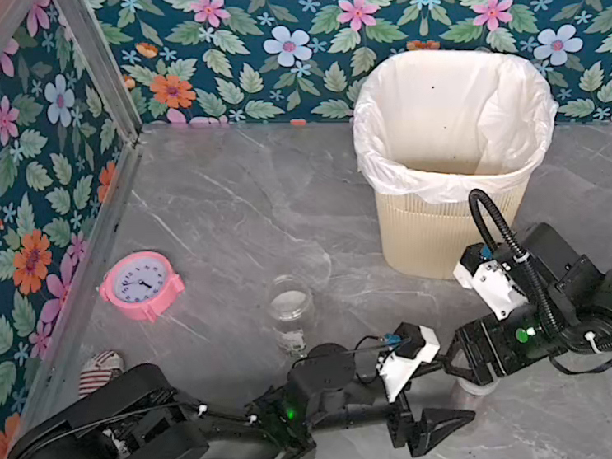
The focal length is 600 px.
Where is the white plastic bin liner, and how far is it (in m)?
(449, 126), 0.984 m
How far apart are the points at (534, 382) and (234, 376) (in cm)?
44.4
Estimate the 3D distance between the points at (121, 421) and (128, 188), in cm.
73.5
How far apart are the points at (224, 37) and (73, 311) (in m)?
0.541
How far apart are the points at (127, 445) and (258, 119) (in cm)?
82.9
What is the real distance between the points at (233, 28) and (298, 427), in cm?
71.0
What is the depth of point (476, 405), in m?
0.881
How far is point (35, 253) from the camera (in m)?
0.960
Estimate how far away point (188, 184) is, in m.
1.143
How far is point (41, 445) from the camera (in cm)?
45.6
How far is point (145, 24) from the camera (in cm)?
107.3
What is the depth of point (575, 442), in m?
0.847
